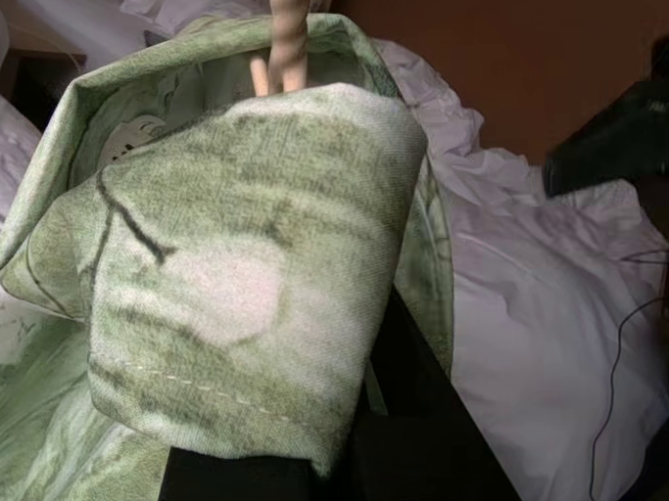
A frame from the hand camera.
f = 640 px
[request] Does pixel (x=451, y=146) sit beyond the 3.4 m mark from the camera? Write 1 for yes and 0 for no.
[reply] 0
[request] What depth would a depth sensor at the camera report for pixel (x=531, y=358), in meters? Leave out the unit.
[reply] 1.21
[request] What's the distance to pixel (x=461, y=6) from the camera position, in meters? Leave out the unit.
[reply] 2.11
